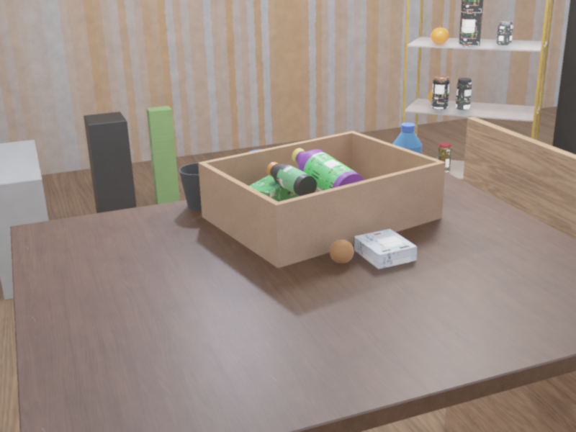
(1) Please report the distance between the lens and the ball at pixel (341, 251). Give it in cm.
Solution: approximately 124 centimetres
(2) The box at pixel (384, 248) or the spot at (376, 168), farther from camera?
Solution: the spot at (376, 168)
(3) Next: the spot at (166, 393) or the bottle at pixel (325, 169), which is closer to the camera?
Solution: the spot at (166, 393)
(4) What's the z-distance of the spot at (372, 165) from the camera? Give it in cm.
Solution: approximately 159 centimetres
